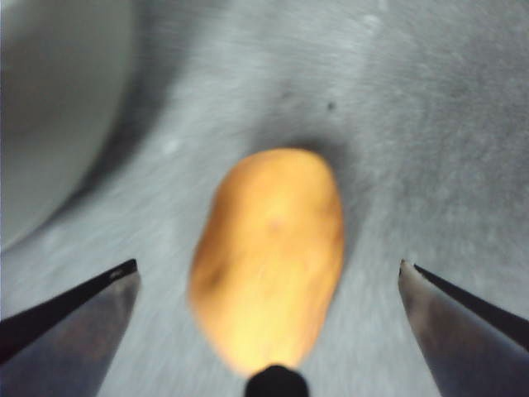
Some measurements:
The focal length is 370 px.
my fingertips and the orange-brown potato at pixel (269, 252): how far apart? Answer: 0.6 cm.
